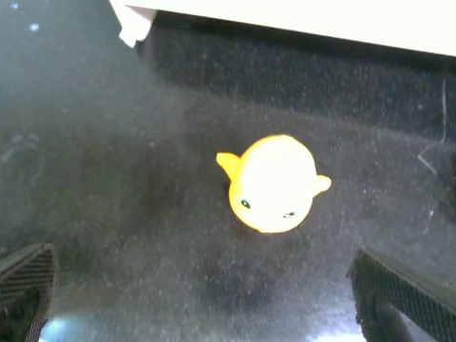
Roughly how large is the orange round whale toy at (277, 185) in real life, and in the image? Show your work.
Real size ~ 7.1 cm
Endpoints: (262, 138), (292, 228)
Apparent size = sqrt((292 - 262)**2 + (228 - 138)**2) = 95 px
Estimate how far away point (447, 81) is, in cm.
34.1
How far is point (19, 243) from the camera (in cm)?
35.4
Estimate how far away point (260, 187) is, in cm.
21.1
